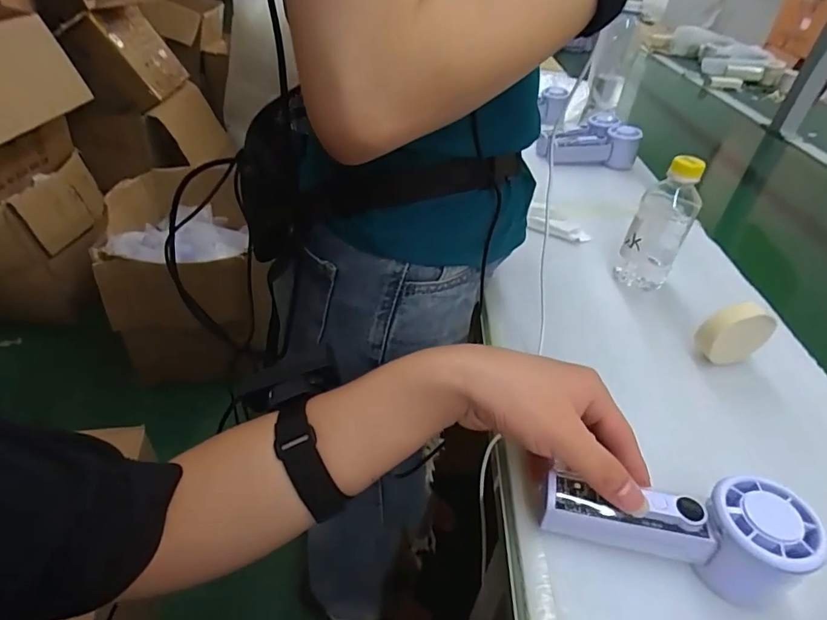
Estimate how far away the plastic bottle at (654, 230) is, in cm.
53.1
